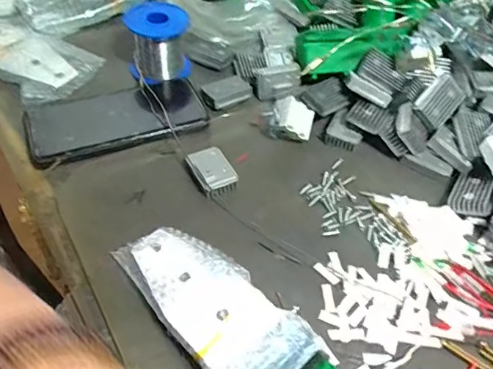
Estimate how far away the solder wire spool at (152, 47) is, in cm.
50.1
